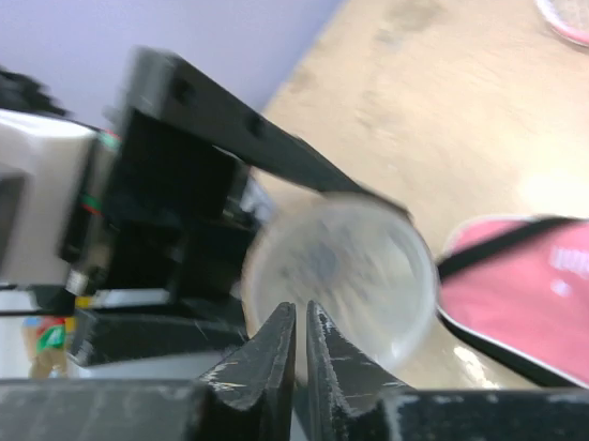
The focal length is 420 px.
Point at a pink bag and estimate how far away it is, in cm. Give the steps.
Position in the image: (540, 291)
Edges: (537, 219), (537, 382)
Span in the image = 382 − 219 = 163 px
True span ≈ 12.1 cm
Depth = focal length × true span ÷ span in the image = 420 × 12.1 ÷ 163 = 31.2 cm
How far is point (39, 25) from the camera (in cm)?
51.6
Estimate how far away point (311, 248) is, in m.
0.150
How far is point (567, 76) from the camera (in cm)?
36.7
